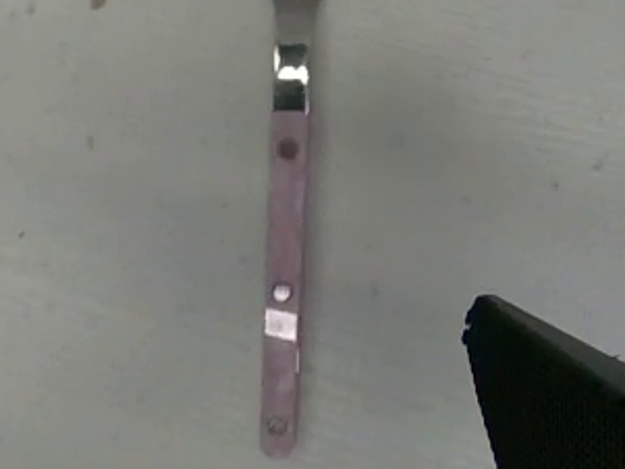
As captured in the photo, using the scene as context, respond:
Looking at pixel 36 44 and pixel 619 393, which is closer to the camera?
pixel 619 393

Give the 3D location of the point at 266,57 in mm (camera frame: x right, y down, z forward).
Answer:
(-15, -57, 262)

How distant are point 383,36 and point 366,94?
1.9 centimetres

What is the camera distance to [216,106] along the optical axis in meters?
0.266

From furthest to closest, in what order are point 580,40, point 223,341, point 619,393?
1. point 223,341
2. point 580,40
3. point 619,393

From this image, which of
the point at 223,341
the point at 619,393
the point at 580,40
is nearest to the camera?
the point at 619,393

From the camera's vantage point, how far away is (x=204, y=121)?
0.875 feet

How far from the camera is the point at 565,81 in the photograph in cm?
25.5

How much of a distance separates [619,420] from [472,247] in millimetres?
171

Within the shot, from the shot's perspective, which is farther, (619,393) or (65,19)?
(65,19)

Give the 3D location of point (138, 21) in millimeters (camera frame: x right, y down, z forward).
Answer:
(-58, -70, 263)

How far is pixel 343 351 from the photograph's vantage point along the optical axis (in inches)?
10.84

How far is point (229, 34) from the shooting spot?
0.261 meters

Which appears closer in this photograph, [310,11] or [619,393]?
[619,393]

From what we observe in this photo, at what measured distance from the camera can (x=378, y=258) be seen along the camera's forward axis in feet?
0.883

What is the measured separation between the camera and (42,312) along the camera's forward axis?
0.283 meters

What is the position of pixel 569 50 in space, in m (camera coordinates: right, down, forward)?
(0.077, -0.056, 0.253)

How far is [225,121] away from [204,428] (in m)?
0.106

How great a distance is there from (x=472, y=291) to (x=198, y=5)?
12.8cm

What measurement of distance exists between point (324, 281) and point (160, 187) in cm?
6.3

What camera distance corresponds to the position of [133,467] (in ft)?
0.950

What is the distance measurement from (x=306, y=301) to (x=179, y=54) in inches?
3.61

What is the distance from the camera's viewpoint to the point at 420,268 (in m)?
0.268
